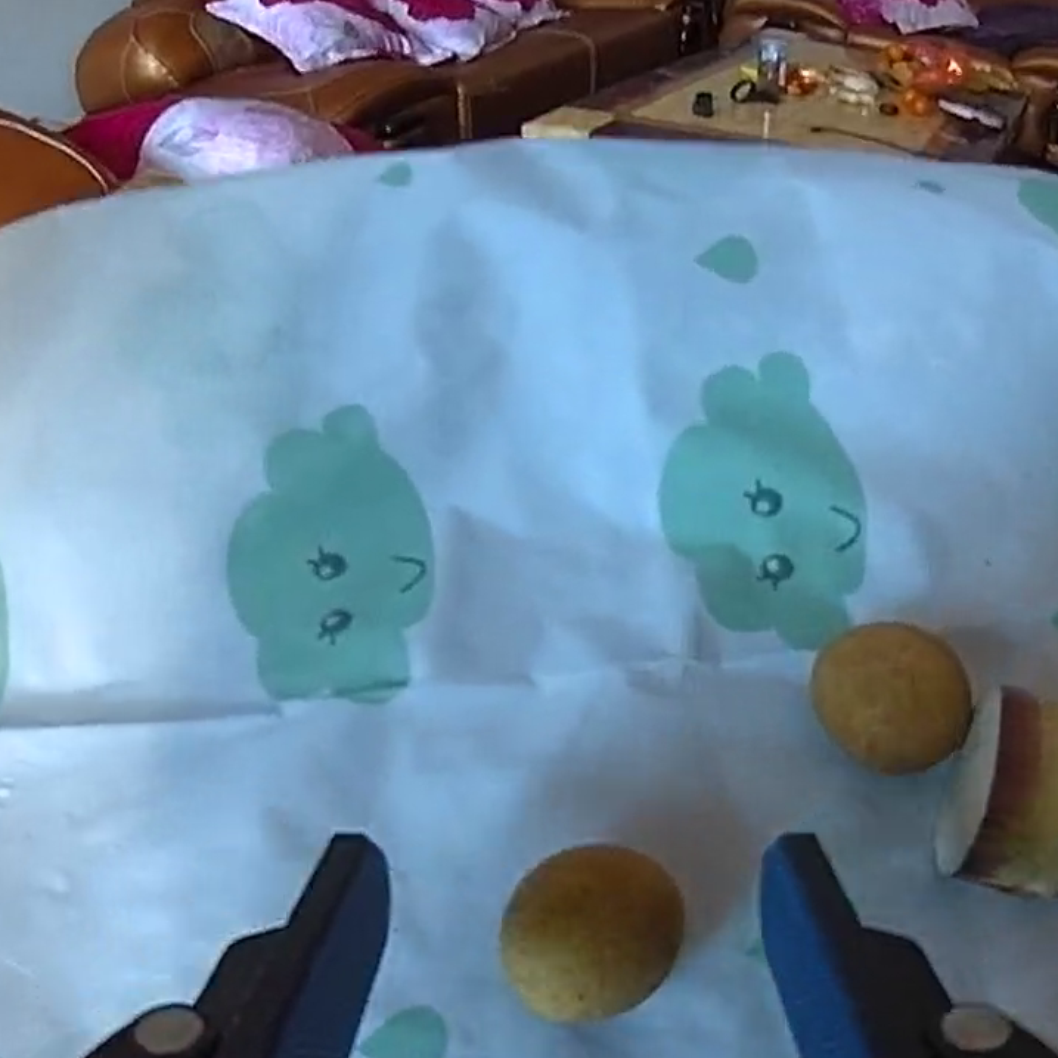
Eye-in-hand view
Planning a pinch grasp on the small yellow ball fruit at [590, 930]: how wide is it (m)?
0.027 m.
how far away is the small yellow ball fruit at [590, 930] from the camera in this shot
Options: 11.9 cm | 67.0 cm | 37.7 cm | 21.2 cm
11.9 cm
